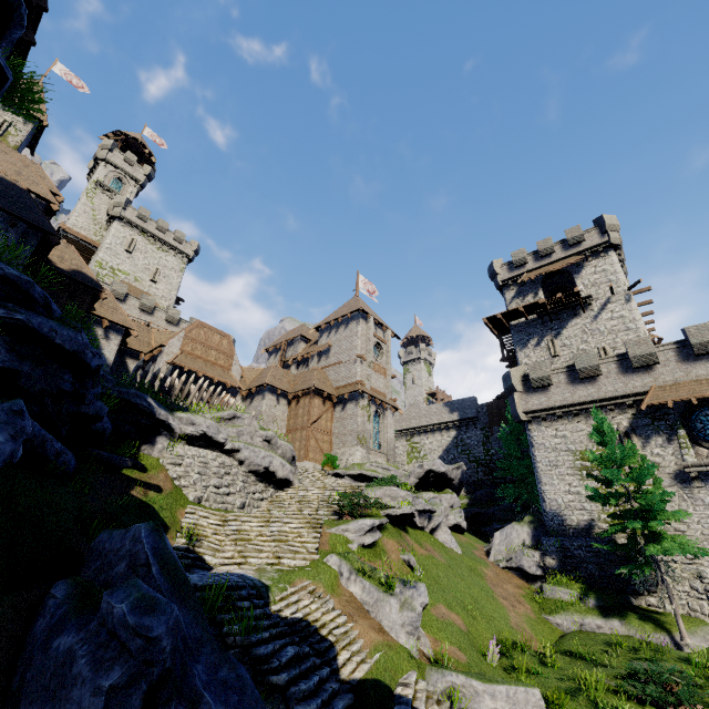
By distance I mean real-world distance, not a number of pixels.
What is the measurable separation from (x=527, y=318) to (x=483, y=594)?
81.8ft

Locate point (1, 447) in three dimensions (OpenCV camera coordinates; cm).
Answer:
(-599, 157, 602)

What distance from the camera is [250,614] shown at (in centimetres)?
778

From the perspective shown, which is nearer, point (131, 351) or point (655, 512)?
point (655, 512)

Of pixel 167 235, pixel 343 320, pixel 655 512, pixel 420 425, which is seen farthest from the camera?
pixel 167 235

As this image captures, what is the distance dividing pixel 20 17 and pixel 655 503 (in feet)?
84.6

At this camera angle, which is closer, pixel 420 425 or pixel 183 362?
pixel 183 362

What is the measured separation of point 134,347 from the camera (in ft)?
87.4

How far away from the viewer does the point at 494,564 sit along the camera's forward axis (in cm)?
2255

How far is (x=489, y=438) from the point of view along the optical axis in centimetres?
4025

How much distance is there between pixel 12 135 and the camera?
27.1 meters

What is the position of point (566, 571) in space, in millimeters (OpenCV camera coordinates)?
(12399, 12658, 20719)

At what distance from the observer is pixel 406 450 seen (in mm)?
46344

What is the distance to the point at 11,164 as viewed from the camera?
22047 millimetres

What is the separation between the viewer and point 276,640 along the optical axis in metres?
8.08

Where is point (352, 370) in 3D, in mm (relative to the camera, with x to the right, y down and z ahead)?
(-162, 1566, 34562)

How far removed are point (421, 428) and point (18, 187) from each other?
137 feet

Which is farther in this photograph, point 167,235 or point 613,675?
point 167,235

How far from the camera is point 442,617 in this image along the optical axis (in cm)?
1312

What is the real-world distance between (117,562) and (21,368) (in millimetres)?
4913

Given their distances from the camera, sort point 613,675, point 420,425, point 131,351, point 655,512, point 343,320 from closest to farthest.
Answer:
1. point 613,675
2. point 655,512
3. point 131,351
4. point 343,320
5. point 420,425

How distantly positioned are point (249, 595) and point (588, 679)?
1102cm

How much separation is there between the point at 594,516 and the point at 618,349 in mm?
14329
